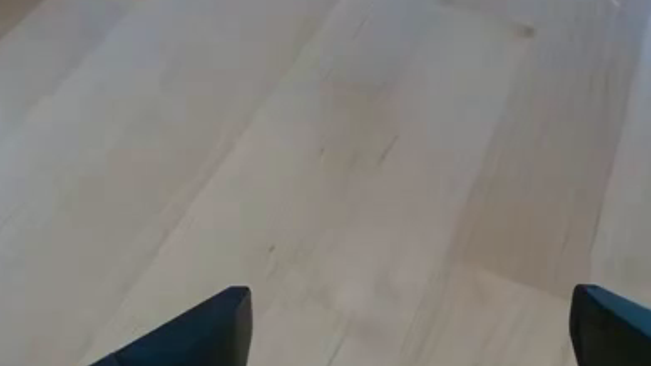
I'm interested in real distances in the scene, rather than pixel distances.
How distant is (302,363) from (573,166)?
0.13 metres

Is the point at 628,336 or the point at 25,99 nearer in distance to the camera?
the point at 628,336

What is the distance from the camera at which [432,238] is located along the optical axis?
0.19m

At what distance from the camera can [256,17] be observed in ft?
0.87

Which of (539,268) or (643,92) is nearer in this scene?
(539,268)

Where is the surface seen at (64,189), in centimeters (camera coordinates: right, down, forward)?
(-10.0, 0.3, 21.3)

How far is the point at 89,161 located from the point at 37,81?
2.30 inches

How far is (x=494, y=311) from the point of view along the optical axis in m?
0.17

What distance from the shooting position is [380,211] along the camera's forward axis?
0.650 feet

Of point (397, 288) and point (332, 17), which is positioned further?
point (332, 17)

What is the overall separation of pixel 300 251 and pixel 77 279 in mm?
78

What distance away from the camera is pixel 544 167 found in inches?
8.06

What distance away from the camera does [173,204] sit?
0.21 metres

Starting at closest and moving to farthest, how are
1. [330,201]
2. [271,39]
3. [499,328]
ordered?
[499,328], [330,201], [271,39]

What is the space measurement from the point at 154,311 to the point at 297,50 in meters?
0.13

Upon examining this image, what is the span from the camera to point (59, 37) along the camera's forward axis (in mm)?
266

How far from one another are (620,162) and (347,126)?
0.11 metres

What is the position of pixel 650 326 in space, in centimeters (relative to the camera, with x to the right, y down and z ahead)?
(5.0, 2.2, 8.0)

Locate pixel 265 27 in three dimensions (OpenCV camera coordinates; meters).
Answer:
(-0.028, -0.073, 0.262)

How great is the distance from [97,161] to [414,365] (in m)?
0.15

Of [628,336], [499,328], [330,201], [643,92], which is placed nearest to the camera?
[628,336]

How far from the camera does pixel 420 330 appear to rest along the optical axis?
171 mm

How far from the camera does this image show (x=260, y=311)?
17.9 cm
